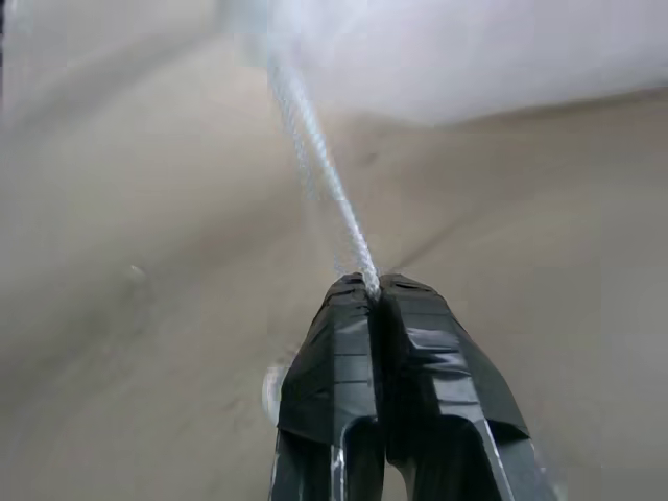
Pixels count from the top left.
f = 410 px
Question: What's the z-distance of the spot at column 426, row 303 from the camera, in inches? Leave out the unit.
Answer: 2.9

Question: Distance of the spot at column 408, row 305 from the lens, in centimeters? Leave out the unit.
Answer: 7.3

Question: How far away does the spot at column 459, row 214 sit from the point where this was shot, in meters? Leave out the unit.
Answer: 0.154

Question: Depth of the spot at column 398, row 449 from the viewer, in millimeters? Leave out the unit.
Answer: 66

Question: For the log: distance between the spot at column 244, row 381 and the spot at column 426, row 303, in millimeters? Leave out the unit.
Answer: 80

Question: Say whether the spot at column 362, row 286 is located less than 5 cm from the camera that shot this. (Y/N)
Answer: N

